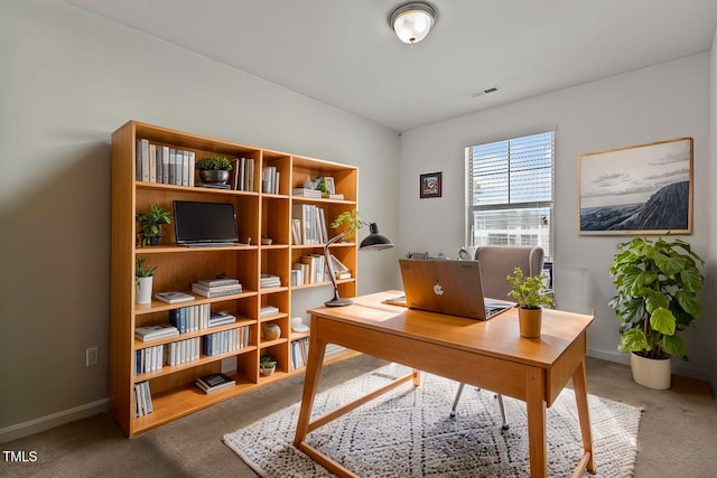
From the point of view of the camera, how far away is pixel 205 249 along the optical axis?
2344 mm

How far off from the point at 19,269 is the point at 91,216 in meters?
0.45

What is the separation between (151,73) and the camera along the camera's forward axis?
244 centimetres

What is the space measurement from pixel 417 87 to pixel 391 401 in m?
2.65

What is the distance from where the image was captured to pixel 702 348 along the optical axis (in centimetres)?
270

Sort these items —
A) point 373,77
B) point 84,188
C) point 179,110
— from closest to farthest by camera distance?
point 84,188
point 179,110
point 373,77

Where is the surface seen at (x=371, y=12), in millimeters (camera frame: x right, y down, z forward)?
(79, -1388, 2164)

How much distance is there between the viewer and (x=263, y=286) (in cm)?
277

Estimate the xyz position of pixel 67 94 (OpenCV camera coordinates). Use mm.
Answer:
(-1738, -864, 2109)

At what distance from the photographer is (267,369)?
2754 millimetres

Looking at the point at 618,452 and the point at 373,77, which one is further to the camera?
the point at 373,77

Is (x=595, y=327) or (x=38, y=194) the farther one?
(x=595, y=327)

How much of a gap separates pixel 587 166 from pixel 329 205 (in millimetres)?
2401

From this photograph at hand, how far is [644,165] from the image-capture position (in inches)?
114

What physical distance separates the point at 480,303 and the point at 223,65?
2638mm

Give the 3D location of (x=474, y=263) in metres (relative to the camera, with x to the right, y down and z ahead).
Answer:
(0.48, 0.10, 1.48)

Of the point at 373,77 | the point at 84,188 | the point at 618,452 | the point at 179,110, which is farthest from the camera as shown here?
the point at 373,77

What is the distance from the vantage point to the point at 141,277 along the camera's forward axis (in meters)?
2.18

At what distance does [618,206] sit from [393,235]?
2.33m

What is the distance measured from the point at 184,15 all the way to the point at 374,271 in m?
2.96

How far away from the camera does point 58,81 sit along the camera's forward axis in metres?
2.08

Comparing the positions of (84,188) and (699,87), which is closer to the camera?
(84,188)

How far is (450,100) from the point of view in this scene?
3.55 metres
